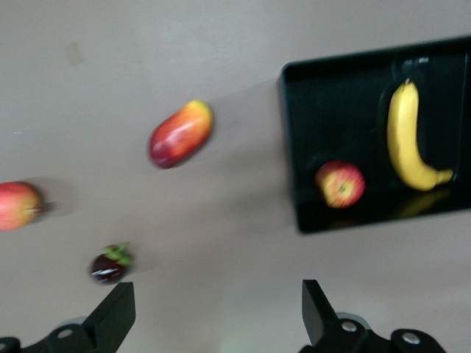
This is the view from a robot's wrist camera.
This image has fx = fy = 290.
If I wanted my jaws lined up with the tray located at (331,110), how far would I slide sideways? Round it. right by 0.16 metres
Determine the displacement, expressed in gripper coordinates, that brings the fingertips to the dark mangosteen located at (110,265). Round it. left by 0.21 metres; down by 0.11 metres; forward by 0.31 metres
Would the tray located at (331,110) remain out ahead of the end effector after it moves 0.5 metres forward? no
